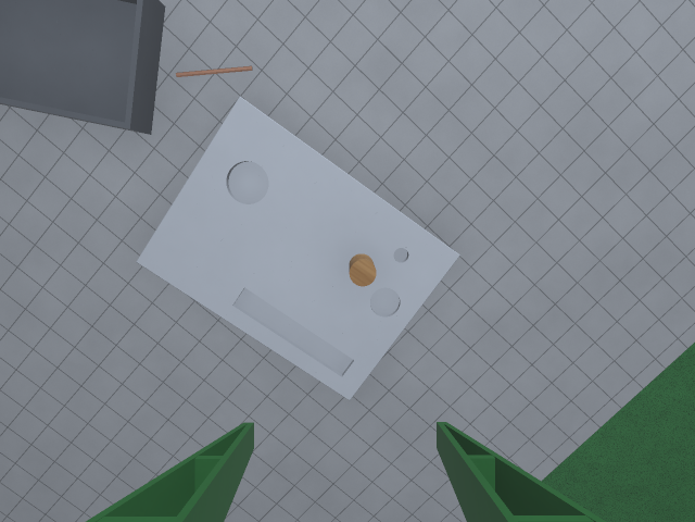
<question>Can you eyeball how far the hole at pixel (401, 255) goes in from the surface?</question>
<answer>6 mm</answer>
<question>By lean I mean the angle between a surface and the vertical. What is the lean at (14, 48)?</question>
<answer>90°</answer>
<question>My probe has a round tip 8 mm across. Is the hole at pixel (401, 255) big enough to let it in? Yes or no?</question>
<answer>yes</answer>
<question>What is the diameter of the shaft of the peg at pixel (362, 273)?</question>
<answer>19 mm</answer>
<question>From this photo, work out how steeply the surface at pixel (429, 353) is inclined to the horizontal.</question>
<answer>0°</answer>
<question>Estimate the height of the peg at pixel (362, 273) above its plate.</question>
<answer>27 mm</answer>
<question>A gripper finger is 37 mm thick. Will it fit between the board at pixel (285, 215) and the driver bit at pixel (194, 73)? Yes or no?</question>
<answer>no</answer>
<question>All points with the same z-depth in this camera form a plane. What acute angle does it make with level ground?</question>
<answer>10°</answer>
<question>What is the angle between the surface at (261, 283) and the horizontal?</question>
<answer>0°</answer>
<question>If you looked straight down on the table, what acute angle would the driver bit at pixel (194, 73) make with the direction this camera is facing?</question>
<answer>87°</answer>
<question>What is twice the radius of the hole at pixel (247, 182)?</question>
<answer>31 mm</answer>
